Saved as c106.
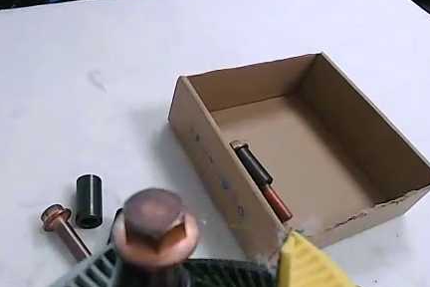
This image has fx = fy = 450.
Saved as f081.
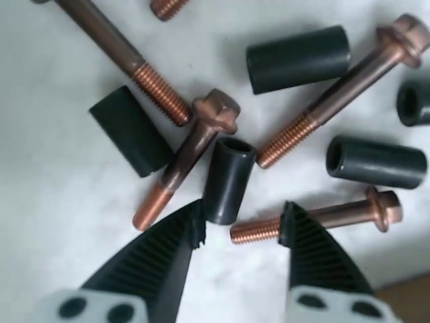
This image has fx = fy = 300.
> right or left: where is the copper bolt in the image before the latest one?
left
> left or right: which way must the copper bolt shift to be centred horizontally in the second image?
left
